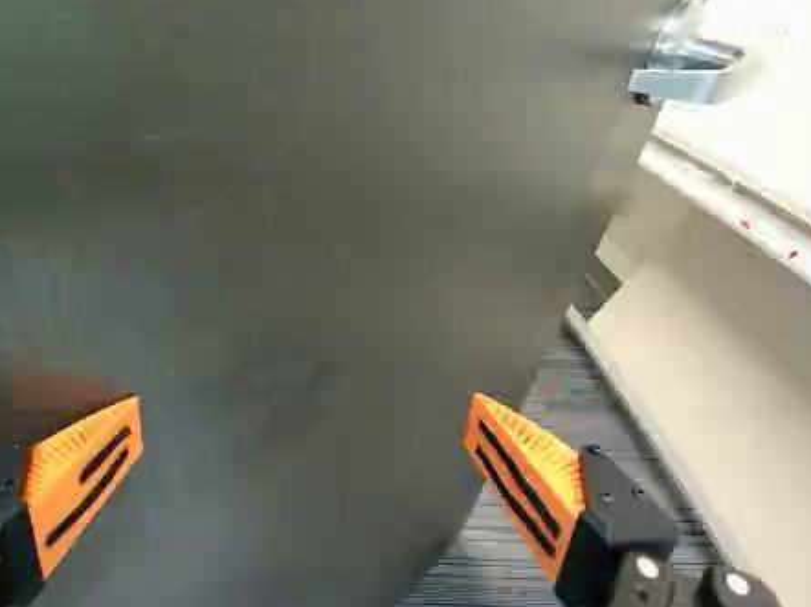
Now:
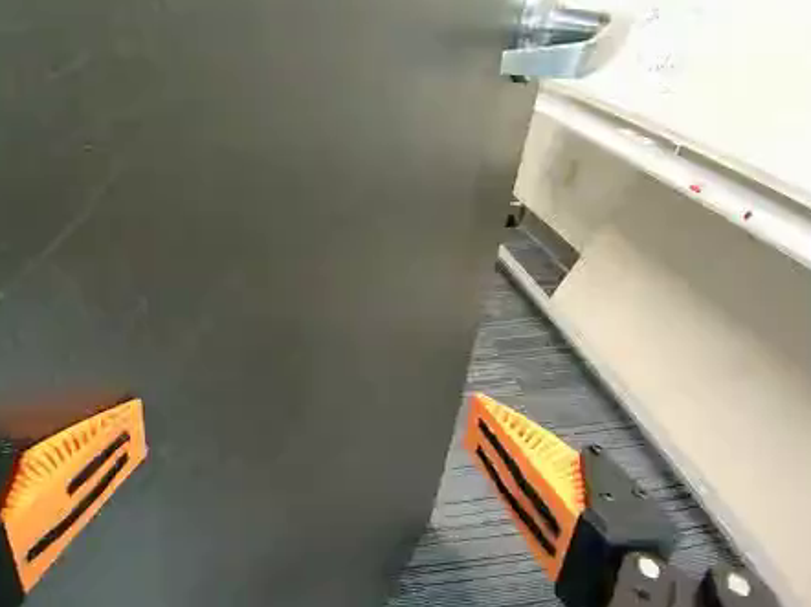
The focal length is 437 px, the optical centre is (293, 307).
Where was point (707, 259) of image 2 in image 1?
[750, 298]
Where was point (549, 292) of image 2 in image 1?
[586, 318]
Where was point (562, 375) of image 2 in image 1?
[589, 400]
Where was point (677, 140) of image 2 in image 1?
[734, 176]
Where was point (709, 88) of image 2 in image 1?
[770, 128]
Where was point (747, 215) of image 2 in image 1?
[793, 254]
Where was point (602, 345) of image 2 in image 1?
[633, 375]
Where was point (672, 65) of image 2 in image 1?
[737, 102]
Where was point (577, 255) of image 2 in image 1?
[619, 284]
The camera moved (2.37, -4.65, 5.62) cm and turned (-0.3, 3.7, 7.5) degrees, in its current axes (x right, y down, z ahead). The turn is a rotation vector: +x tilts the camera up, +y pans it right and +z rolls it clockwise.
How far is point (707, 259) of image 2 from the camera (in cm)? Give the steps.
Match in image 1: (750, 298)
Lens distortion: too large to triangulate
Depth ≈ 97.4 cm
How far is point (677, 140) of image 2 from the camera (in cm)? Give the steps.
Match in image 1: (734, 176)
Lens distortion: too large to triangulate
Depth ≈ 85.6 cm
